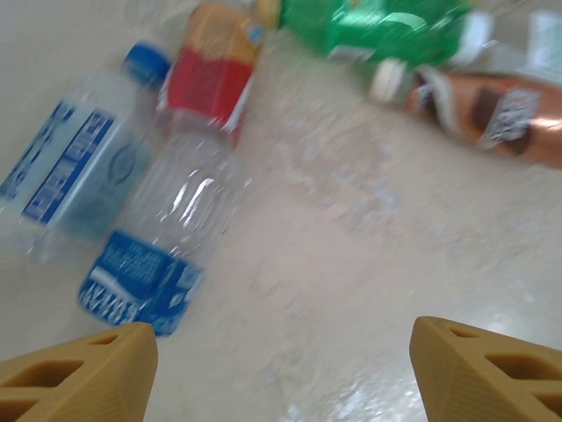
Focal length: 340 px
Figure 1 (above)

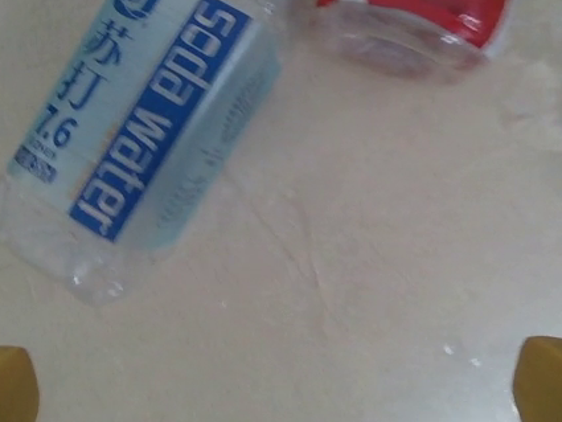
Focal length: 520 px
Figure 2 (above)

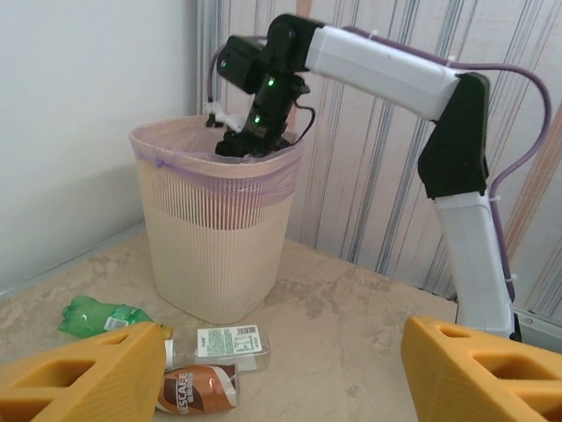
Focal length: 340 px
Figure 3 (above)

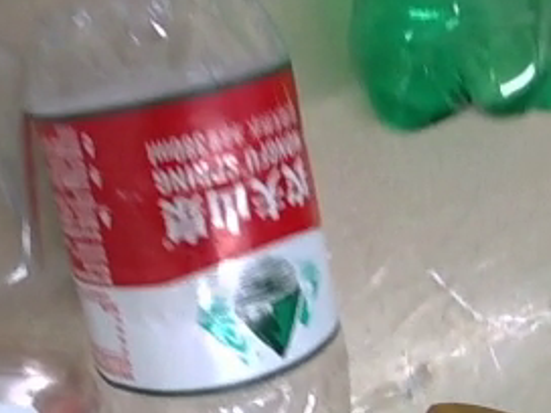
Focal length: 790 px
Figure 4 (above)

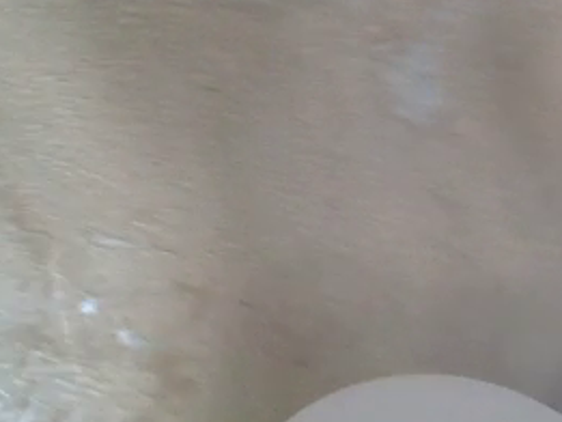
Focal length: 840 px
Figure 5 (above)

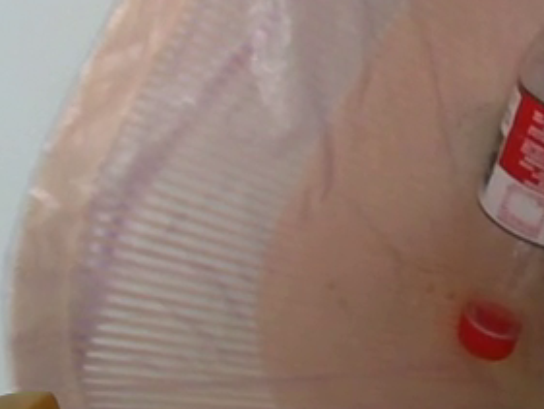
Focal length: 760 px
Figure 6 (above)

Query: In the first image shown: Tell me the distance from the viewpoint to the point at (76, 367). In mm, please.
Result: ~70 mm
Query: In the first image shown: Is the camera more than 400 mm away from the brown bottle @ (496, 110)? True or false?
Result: false
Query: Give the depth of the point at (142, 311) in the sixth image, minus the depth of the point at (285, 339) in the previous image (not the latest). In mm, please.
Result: 151 mm
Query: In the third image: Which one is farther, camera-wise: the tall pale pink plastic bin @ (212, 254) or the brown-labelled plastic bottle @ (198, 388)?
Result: the tall pale pink plastic bin
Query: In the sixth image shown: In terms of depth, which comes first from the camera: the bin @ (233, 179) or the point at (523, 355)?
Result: the bin @ (233, 179)
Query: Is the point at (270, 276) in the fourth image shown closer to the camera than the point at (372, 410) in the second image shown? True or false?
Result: true
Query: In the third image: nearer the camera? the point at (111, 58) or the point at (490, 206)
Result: the point at (490, 206)
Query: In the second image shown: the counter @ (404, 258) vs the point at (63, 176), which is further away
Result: the counter @ (404, 258)
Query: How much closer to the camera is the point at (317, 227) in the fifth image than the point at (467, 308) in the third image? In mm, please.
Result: 283 mm
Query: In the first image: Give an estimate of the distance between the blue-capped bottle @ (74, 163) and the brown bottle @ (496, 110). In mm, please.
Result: ~283 mm
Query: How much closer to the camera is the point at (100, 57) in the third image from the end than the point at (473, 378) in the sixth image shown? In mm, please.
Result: 245 mm
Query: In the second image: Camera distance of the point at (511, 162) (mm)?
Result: ~202 mm
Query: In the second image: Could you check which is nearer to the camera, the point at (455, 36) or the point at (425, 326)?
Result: the point at (455, 36)
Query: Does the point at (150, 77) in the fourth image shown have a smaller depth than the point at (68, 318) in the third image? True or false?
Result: true
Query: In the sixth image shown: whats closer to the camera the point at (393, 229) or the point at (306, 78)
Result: the point at (306, 78)
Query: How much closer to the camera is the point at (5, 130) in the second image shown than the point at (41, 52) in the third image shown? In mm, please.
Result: 412 mm
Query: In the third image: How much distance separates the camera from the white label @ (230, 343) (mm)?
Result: ~507 mm
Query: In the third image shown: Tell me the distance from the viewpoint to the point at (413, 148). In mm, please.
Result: ~718 mm
